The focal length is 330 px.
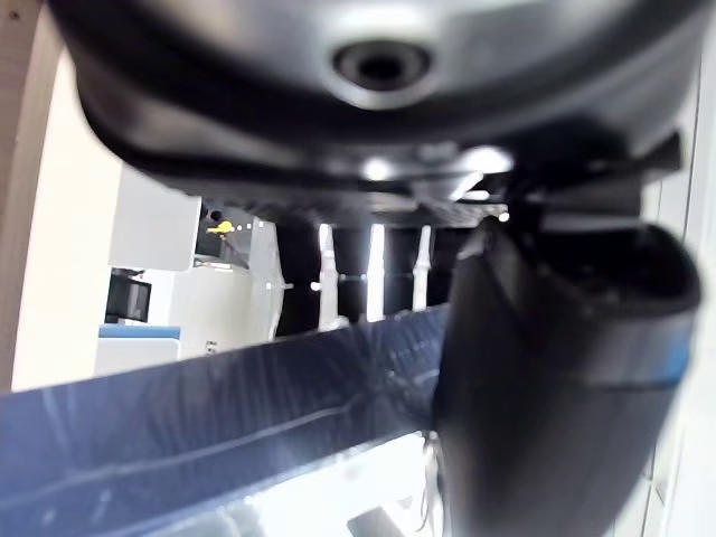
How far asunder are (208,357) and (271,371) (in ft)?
0.05

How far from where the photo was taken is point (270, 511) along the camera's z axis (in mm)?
70

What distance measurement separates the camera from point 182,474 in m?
0.07

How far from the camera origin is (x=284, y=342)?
0.278ft

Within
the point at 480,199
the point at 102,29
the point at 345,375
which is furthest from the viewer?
the point at 345,375

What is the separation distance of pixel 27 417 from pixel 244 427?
3.9cm

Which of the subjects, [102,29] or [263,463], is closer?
[102,29]

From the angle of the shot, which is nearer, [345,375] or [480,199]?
[480,199]

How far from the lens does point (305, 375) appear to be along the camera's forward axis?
0.08 m

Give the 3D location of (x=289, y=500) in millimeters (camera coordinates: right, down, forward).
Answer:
(-18, 45, 71)

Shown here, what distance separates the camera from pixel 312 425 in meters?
0.08

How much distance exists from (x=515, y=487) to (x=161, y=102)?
7.9 centimetres

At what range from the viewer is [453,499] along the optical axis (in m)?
0.07

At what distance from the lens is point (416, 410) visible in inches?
3.14

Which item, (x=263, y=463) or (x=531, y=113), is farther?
(x=263, y=463)

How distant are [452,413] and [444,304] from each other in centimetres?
3.8

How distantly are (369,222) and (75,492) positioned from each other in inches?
3.11

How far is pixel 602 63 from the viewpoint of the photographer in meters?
0.04

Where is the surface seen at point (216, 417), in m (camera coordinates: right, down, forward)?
(-0.035, 0.029, 0.075)

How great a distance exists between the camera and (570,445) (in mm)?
50

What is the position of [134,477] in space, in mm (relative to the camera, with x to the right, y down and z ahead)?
(-47, 37, 66)

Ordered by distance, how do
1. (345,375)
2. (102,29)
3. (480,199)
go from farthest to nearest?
(345,375), (480,199), (102,29)
